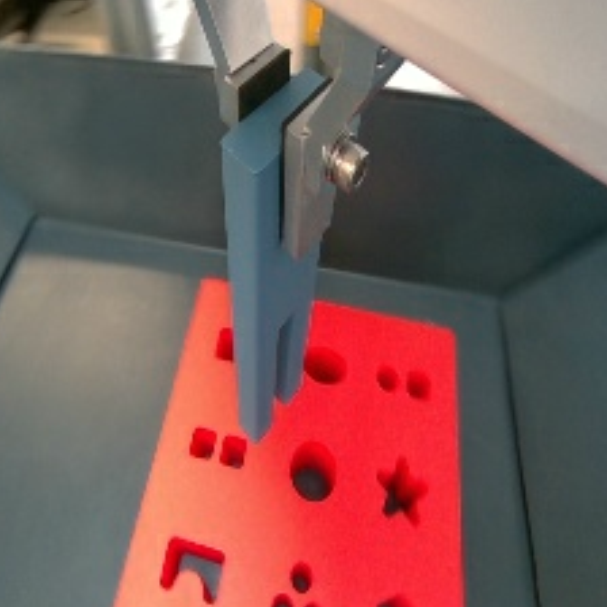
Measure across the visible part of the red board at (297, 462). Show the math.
Real size: about 22.8 cm
Edge pixels: (155, 462), (456, 462)
Size in the image = 456 - 155 = 301 px
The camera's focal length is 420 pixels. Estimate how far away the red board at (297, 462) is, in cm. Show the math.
Depth = focal length * real size / size in the image = 420 * 22.8 / 301 = 31.8 cm
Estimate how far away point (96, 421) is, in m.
0.391
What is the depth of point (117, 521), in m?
0.352
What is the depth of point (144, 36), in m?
0.432
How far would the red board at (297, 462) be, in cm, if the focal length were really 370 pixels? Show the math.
Depth = focal length * real size / size in the image = 370 * 22.8 / 301 = 28.0 cm
